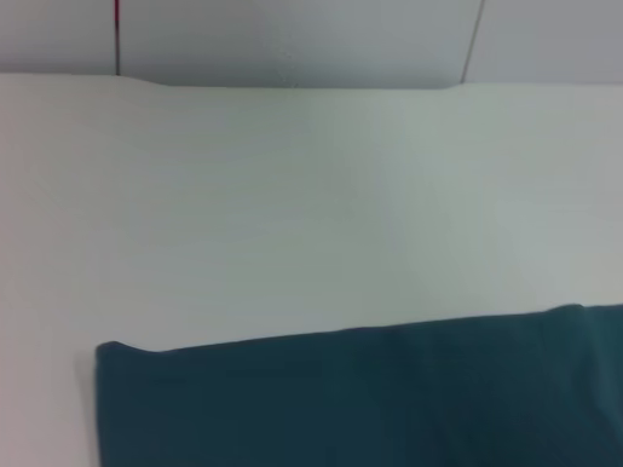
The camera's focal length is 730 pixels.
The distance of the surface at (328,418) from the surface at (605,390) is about seventeen centimetres.
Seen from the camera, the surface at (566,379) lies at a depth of forty-four centimetres.
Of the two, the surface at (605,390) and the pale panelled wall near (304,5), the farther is the pale panelled wall near (304,5).
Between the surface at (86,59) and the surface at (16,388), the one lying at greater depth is the surface at (86,59).
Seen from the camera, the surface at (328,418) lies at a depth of thirty-nine centimetres.
